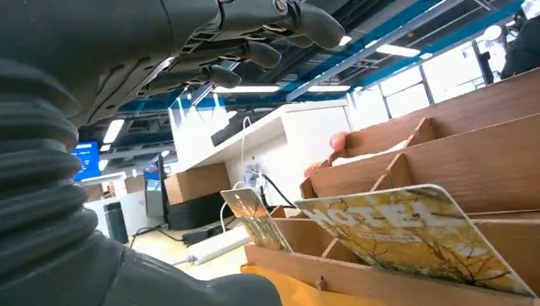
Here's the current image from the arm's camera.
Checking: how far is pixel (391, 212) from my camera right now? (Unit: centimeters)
About 7.5 centimeters
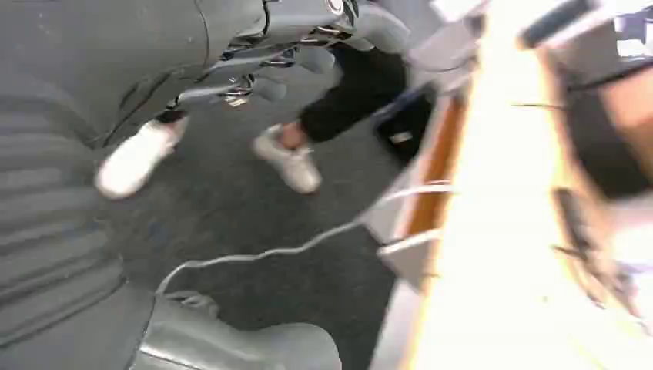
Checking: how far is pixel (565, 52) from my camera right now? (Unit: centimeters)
About 122.1 centimeters
